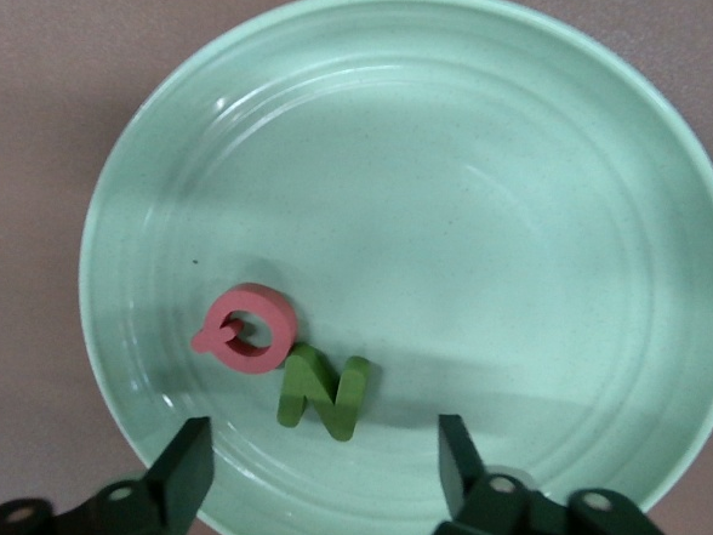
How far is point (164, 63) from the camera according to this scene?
149 millimetres

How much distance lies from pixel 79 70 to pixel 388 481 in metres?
0.184

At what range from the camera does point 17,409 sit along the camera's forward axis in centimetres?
20.0

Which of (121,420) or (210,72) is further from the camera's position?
(121,420)

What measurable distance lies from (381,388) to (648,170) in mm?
110

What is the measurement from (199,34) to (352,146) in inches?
2.34

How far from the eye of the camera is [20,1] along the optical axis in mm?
148

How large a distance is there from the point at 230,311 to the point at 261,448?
0.196 ft

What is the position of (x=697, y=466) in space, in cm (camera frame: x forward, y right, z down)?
(17.1, 12.4, 7.2)

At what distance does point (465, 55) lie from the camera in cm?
12.8

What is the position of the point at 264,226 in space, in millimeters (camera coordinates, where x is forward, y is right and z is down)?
(159, -31, -14)

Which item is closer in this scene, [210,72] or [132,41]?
[210,72]

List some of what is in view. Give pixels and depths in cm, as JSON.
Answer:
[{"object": "pale mint green plate", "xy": [474, 186], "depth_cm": 14.6}]

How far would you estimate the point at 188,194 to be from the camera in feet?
0.506

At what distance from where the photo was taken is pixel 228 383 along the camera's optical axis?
179 mm

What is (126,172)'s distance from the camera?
0.138m

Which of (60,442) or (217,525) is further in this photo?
(60,442)

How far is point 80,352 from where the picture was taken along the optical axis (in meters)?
0.187
